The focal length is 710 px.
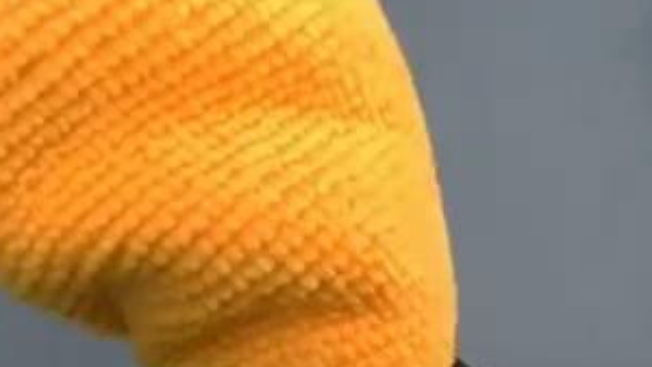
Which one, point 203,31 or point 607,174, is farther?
point 607,174

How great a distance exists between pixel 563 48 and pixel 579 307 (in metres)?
0.125

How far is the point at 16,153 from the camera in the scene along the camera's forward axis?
0.068 meters

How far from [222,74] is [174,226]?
1.6 cm

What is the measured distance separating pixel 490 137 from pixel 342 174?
257mm

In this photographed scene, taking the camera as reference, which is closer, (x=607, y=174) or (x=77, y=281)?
(x=77, y=281)

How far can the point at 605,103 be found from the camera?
1.226 feet

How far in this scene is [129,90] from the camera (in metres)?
0.068

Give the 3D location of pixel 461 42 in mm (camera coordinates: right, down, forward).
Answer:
(58, -61, 314)

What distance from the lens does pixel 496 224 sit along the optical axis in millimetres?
315

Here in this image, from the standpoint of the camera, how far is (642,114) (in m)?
0.393

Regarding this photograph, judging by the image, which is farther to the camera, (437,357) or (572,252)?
(572,252)

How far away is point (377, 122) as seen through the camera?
0.246ft

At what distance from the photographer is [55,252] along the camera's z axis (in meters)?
0.068

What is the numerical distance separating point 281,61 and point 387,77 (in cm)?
1.3

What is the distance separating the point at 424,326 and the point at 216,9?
0.038 m

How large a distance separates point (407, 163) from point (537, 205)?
0.271 m

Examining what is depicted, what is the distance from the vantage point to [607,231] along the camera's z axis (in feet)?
1.191

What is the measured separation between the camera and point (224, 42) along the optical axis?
0.069 meters

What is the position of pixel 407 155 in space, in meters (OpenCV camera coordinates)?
(0.009, -0.003, 0.077)

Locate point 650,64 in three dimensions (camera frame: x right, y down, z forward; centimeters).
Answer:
(17.4, -6.4, 40.1)
